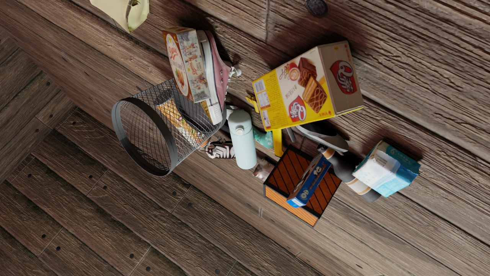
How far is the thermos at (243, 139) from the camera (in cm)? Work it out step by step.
Edge pixels: (236, 109), (248, 169)
True size parallel to the image plane: about 17.9 cm
Size in the image = sqrt((248 - 236)^2 + (169 - 109)^2) = 61 px
Focal length: about 350 px
Distance from the camera = focal length * true size / size in the image = 350 * 17.9 / 61 = 102.7 cm
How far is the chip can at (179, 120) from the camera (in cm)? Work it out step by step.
Edge pixels: (161, 93), (199, 144)
True size parallel to the image plane: about 21.1 cm
Size in the image = sqrt((199 - 161)^2 + (144 - 93)^2) = 64 px
Distance from the camera = focal length * true size / size in the image = 350 * 21.1 / 64 = 115.4 cm
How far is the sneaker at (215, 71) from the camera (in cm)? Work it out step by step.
Edge pixels: (210, 31), (214, 124)
True size parallel to the image plane: about 21.6 cm
Size in the image = sqrt((214 - 210)^2 + (124 - 31)^2) = 93 px
Distance from the camera = focal length * true size / size in the image = 350 * 21.6 / 93 = 81.3 cm
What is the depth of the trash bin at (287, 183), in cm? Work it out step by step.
Edge pixels: (274, 167), (329, 202)
True size parallel to the image plane: about 18.7 cm
Size in the image = sqrt((329 - 274)^2 + (202 - 167)^2) = 65 px
Distance from the camera = focal length * true size / size in the image = 350 * 18.7 / 65 = 100.7 cm
